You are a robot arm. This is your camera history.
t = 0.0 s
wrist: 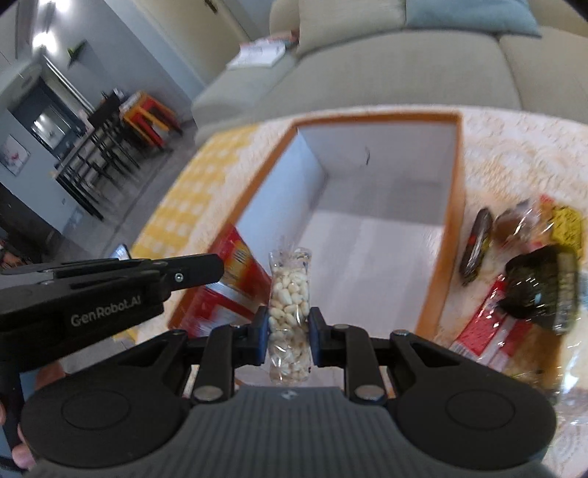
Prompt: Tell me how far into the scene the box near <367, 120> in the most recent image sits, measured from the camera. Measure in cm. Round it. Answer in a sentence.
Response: Measured from the camera, the box near <367, 120> in the most recent image is 28 cm away.

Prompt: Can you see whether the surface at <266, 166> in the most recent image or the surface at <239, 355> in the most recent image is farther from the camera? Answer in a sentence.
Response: Of the surface at <266, 166> in the most recent image and the surface at <239, 355> in the most recent image, the camera is farther from the surface at <266, 166> in the most recent image.

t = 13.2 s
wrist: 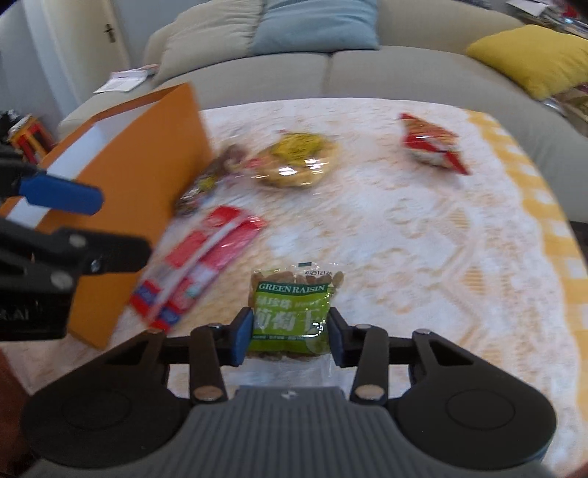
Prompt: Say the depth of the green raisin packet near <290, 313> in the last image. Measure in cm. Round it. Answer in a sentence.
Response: From where the picture was taken, the green raisin packet near <290, 313> in the last image is about 13 cm away.

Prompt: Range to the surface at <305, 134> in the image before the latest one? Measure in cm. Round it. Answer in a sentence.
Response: The surface at <305, 134> in the image before the latest one appears at a camera distance of 35 cm.

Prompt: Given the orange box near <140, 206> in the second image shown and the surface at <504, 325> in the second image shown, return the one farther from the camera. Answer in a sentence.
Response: For the orange box near <140, 206> in the second image shown versus the surface at <504, 325> in the second image shown, the deeper object is the orange box near <140, 206> in the second image shown.

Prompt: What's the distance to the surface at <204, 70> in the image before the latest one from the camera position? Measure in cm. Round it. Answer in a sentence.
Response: The surface at <204, 70> in the image before the latest one is at a depth of 210 cm.

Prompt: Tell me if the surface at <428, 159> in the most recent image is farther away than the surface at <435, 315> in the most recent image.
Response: yes

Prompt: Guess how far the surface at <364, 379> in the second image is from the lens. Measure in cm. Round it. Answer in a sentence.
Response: Seen from the camera, the surface at <364, 379> in the second image lies at a depth of 6 cm.

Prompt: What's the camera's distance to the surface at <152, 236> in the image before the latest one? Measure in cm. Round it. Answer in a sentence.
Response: The camera is separated from the surface at <152, 236> in the image before the latest one by 62 cm.

